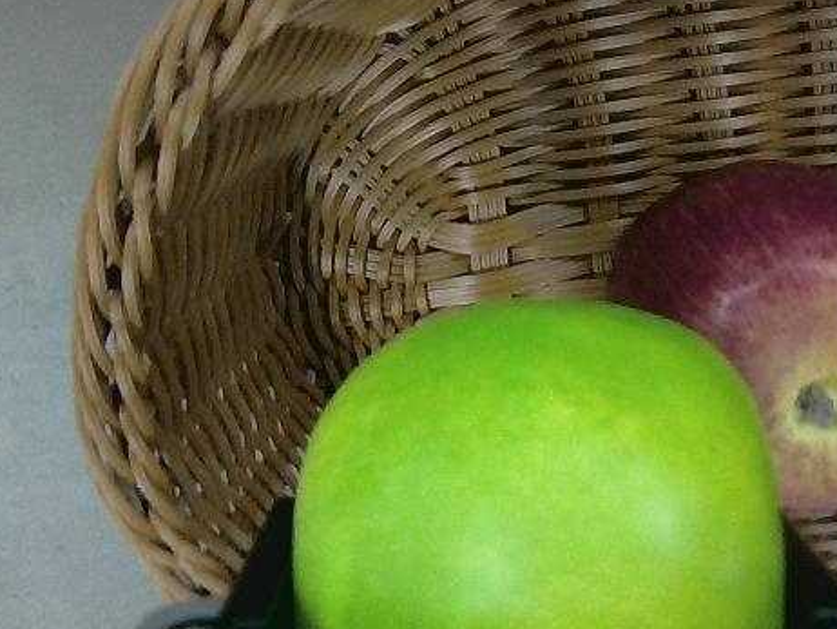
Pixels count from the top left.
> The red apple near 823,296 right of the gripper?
yes
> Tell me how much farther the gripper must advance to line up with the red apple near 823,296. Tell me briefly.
Estimated 0.019 m.
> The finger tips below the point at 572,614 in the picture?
No.
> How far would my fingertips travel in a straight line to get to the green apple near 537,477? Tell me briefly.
I estimate 0.047 m.
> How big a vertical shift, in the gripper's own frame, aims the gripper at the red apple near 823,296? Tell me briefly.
Around 0.041 m up, I think.
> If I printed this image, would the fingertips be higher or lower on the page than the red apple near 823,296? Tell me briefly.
The fingertips are lower in the image.
